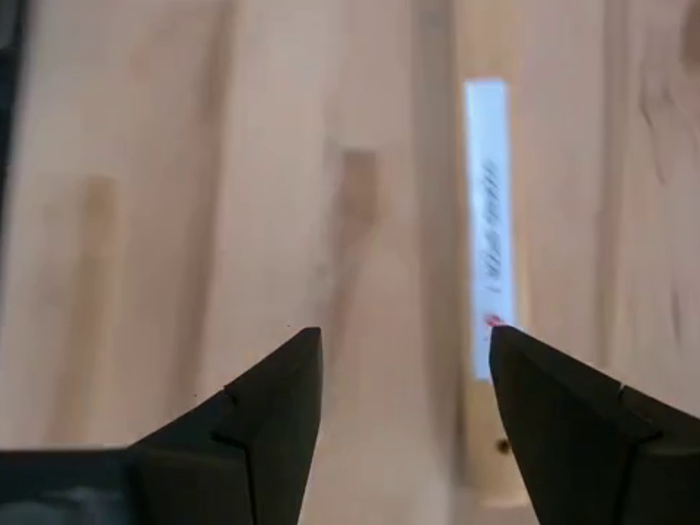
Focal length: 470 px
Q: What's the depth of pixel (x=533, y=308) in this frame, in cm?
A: It's about 14.3 cm away.
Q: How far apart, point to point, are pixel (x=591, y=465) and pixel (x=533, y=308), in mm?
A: It comes to 81 mm.
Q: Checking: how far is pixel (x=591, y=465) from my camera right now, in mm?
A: Around 66 mm.
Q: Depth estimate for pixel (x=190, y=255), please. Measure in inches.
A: 6.9 in or so.
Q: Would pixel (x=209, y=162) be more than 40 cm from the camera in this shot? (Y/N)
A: N
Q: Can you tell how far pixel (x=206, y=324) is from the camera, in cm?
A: Approximately 17.2 cm.
